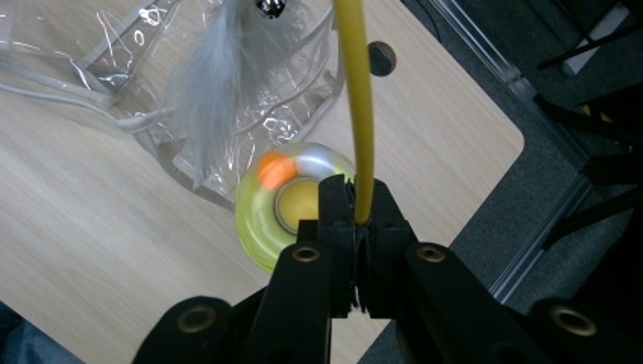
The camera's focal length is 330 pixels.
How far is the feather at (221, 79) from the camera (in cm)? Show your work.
Physical size ≈ 10.0 cm
Edges: (186, 60), (259, 101)
Apparent size = √((259 − 186)² + (101 − 60)²) = 84 px
Distance = focal length × physical size ÷ apparent size = 330 × 10.0 ÷ 84 = 39.3 cm
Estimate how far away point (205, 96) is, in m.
0.400
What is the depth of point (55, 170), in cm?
36.9
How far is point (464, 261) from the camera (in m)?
1.198
